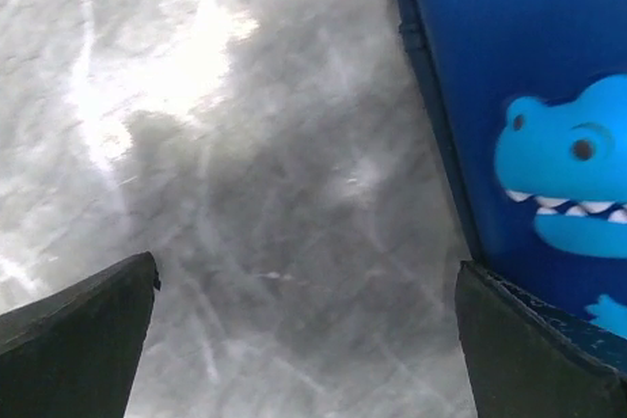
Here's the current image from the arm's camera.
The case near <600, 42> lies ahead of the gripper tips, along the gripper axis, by 1.0 cm.
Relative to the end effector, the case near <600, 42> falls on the right.
